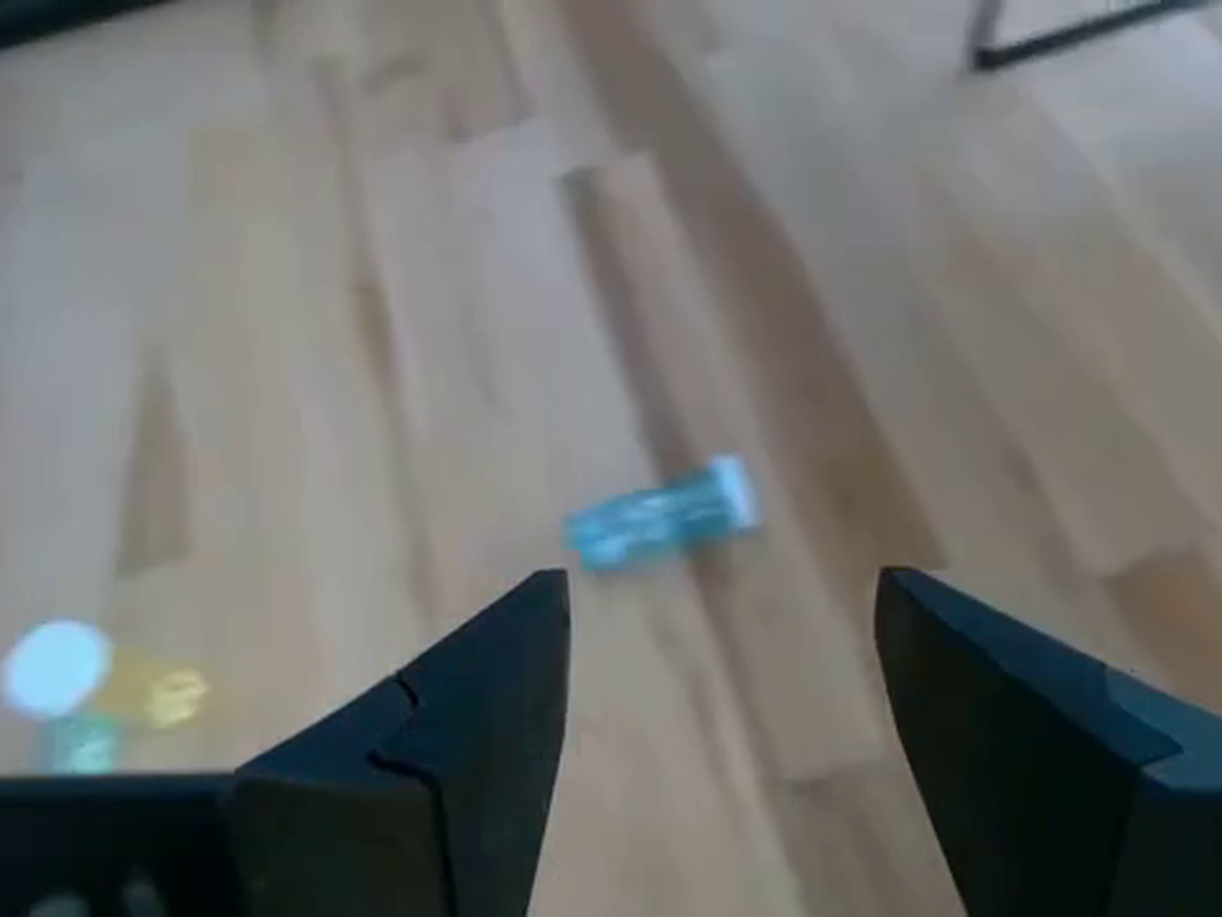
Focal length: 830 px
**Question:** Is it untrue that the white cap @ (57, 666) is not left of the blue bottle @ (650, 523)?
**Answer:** Yes

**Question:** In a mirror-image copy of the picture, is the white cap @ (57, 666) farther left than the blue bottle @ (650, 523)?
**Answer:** No

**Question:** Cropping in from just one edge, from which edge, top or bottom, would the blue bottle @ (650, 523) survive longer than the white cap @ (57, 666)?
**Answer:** Bottom

